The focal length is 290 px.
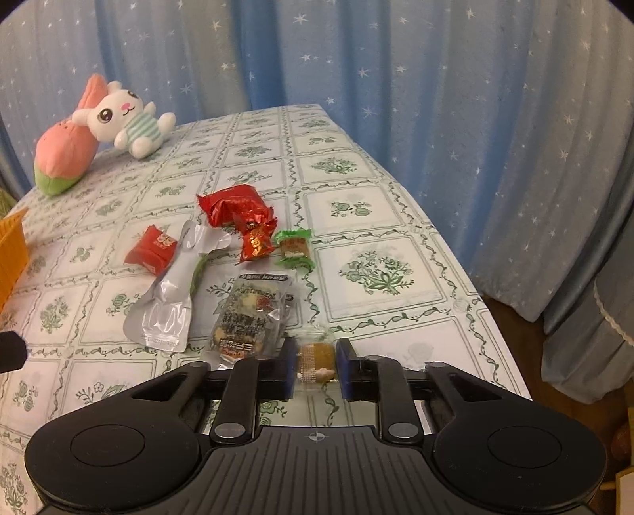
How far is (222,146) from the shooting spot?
42.7cm

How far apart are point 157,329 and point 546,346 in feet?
4.236

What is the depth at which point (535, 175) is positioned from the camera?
2.307 ft

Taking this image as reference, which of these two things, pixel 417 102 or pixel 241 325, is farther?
pixel 417 102

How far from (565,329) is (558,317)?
0.236 feet

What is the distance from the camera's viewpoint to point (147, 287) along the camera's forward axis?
22.1 cm

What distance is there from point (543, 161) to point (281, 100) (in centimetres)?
78.5

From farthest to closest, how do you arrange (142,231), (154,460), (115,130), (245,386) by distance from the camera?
1. (115,130)
2. (142,231)
3. (245,386)
4. (154,460)

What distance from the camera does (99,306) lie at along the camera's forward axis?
0.207 m

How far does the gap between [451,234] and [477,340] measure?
729 millimetres

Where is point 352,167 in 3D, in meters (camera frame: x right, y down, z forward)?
(0.043, -0.126, 0.334)

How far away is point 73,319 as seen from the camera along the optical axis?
0.198 meters

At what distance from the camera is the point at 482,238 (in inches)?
36.32

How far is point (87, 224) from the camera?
30.1 centimetres

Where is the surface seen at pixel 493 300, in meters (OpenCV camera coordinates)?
(0.769, 0.111, 1.115)

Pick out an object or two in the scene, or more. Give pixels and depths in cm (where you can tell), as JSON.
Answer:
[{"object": "silver pouch", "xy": [166, 300], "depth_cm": 18.8}, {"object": "green sweet", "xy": [293, 249], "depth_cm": 22.2}, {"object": "brown candy", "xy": [316, 353], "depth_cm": 16.3}, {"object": "clear packet", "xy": [248, 317]}, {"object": "worktop", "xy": [380, 221], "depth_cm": 26.2}]

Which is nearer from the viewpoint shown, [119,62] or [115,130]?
[115,130]

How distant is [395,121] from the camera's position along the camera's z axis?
0.658m
